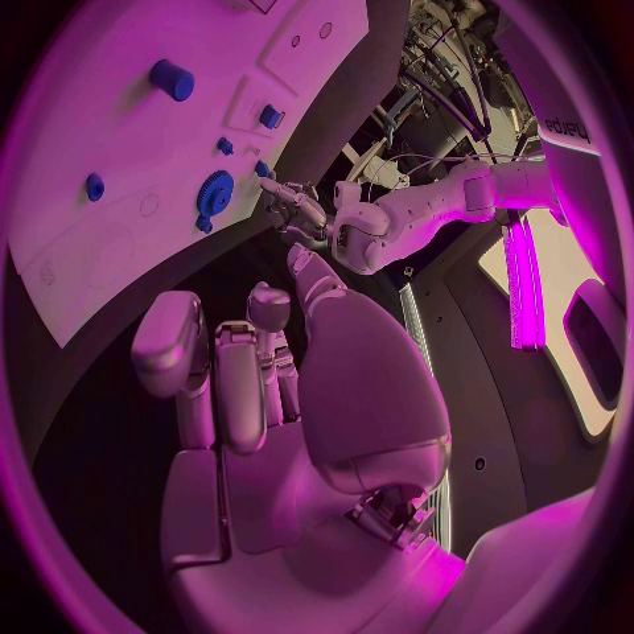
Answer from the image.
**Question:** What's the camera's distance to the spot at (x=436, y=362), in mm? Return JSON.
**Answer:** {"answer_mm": 1559}

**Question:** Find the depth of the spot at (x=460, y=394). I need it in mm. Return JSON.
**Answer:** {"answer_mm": 1177}

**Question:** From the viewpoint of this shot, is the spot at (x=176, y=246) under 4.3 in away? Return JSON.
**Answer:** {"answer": false}

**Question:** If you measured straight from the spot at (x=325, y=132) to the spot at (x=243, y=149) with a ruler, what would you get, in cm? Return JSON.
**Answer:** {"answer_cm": 27.7}

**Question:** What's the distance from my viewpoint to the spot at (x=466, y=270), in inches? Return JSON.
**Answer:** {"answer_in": 70.1}

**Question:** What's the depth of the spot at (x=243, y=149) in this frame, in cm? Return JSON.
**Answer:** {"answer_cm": 19.8}

